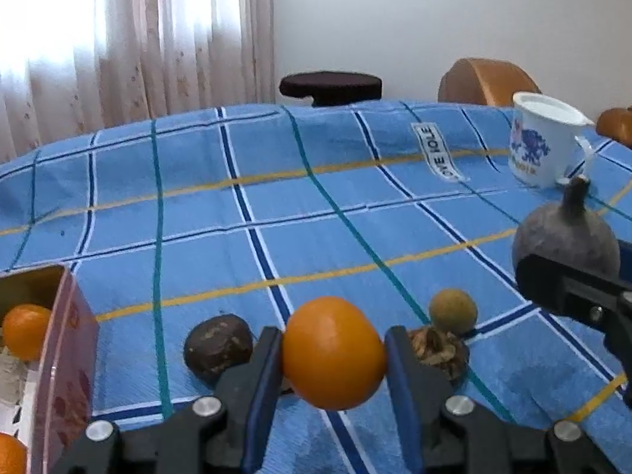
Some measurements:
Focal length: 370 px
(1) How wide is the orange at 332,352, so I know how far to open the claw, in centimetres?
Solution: approximately 3.2 centimetres
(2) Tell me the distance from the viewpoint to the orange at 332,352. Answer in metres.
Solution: approximately 0.105 metres
